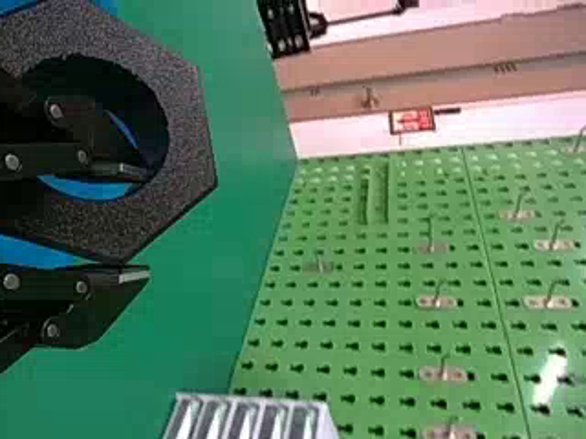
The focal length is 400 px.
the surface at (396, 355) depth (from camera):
70.9 centimeters.
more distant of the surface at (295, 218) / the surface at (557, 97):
The surface at (557, 97).
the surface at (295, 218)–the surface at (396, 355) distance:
47.4 centimeters.
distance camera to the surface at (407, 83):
182.9 centimeters.
